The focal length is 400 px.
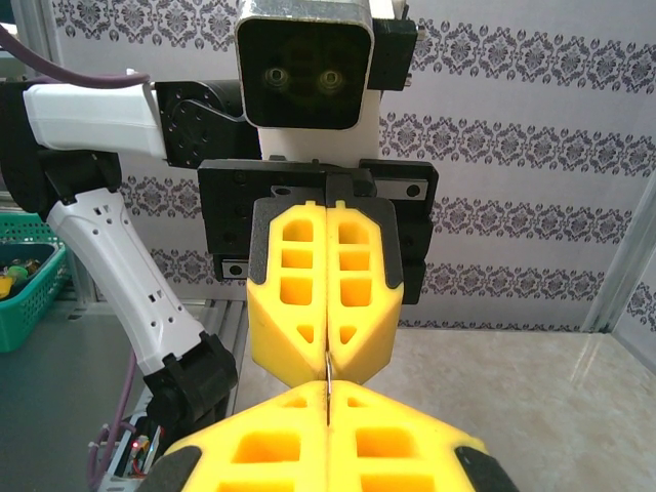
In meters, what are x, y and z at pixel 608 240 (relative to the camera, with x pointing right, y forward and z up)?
(0.545, 0.777, 0.019)

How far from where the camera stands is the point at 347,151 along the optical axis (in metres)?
0.18

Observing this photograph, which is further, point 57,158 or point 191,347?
point 191,347

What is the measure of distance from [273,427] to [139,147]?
0.967ft

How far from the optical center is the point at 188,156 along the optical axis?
0.27m

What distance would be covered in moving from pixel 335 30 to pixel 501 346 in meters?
0.72

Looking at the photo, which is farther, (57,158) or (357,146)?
(57,158)

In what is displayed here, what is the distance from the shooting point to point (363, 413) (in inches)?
2.92

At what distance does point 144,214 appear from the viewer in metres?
0.69

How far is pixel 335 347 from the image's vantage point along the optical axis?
0.11 m

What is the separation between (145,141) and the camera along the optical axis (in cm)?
30.1

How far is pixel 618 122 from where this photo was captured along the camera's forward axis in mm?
673

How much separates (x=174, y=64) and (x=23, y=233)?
471 mm

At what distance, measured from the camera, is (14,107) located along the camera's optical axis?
33.8 centimetres

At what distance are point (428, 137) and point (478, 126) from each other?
0.08m

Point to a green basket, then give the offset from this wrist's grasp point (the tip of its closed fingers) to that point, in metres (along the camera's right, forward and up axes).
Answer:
(25, 291), offset (-0.445, 0.492, -0.025)

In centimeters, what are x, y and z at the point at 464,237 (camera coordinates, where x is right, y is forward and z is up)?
(25.5, 75.2, 2.4)

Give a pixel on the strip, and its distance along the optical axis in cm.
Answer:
[328,367], 10.7 cm

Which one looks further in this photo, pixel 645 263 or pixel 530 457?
pixel 645 263
